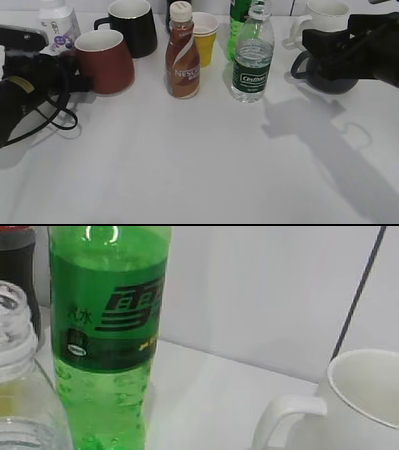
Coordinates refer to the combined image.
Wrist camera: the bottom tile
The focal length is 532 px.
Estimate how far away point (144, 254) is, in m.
0.251
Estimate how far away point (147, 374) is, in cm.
30.9
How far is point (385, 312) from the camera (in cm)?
39.2
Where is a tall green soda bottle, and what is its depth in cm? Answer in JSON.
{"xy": [107, 321], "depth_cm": 26.2}
